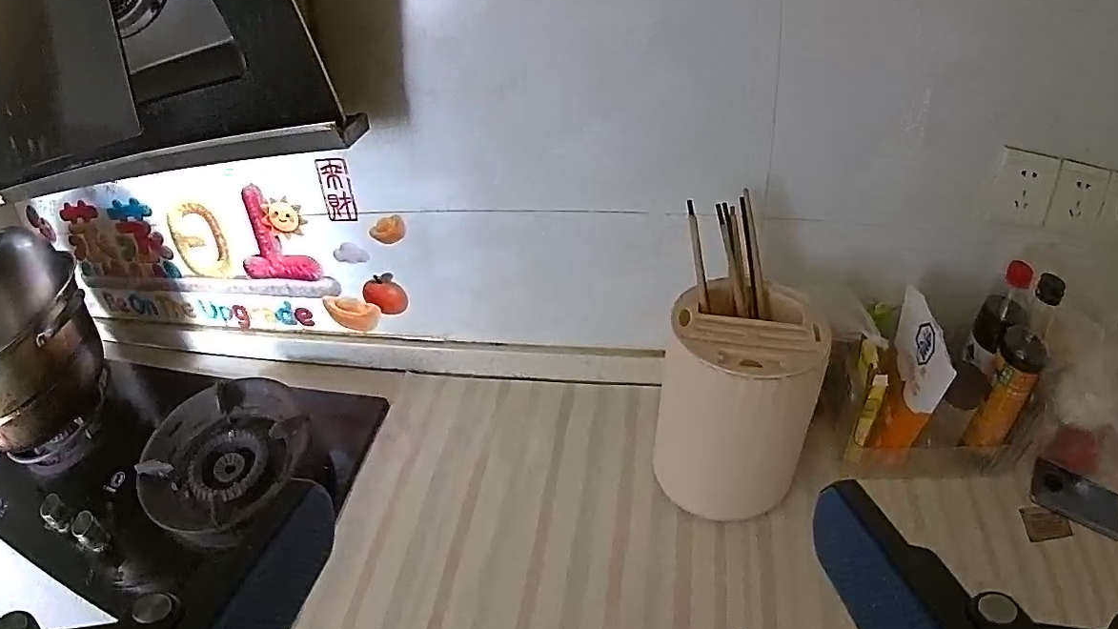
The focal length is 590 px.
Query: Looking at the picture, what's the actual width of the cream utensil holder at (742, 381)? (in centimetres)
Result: 13.2 centimetres.
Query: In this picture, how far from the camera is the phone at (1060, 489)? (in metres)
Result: 0.462 metres.
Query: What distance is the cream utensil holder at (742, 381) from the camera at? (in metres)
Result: 0.427 metres.
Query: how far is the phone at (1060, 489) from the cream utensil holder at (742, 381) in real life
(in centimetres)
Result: 44.8 centimetres.
